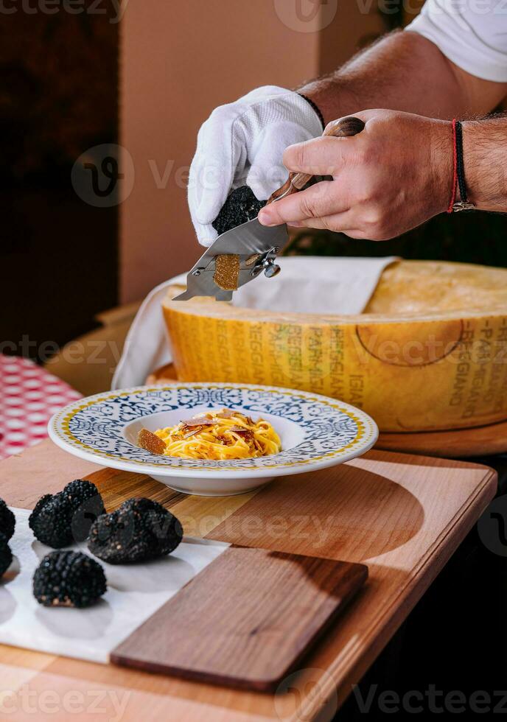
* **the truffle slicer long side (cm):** 21.2
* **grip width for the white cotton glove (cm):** 8.9
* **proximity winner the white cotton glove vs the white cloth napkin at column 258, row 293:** white cotton glove
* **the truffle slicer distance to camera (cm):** 109.5
